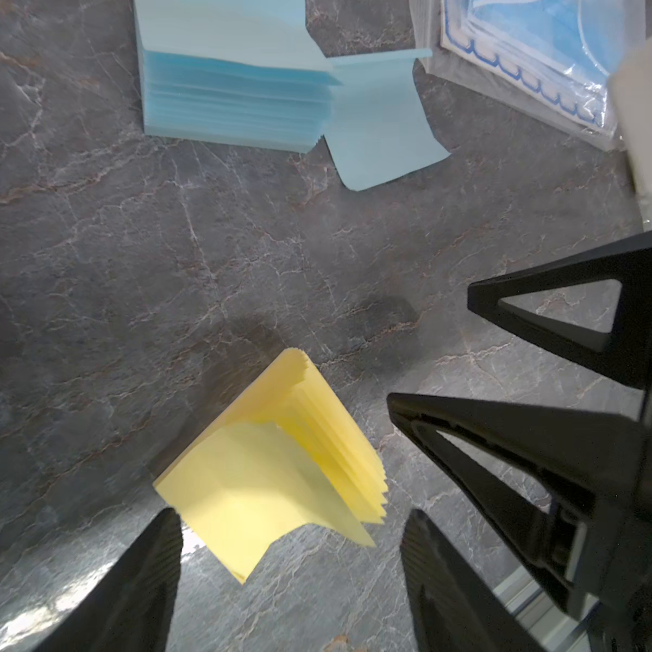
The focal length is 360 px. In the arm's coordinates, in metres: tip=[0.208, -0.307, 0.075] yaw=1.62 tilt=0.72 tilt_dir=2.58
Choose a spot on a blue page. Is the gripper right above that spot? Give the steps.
Blue page: pixel (381, 139)
Where the gripper would land: (236, 484)
Gap right in the picture ≈ 0.086 m
Gap up in the picture ≈ 0.153 m
Picture right, in the arm's axes = (cos(yaw), sin(yaw)) = (cos(1.62), sin(1.62)) = (-0.049, 0.999)
Picture up, in the arm's axes = (-sin(yaw), cos(yaw)) = (-0.999, -0.049)
Move = gap right × picture right + gap up × picture up = 0.086 × (-0.049, 0.999) + 0.153 × (-0.999, -0.049) = (-0.157, 0.078) m
New position = tip + move = (0.208, -0.307) + (-0.157, 0.078) = (0.051, -0.229) m
Length of the move = √((-0.157)² + 0.078²) = 0.175 m
Lined up (within 0.02 m)? 0.175 ≥ 0.02, so no
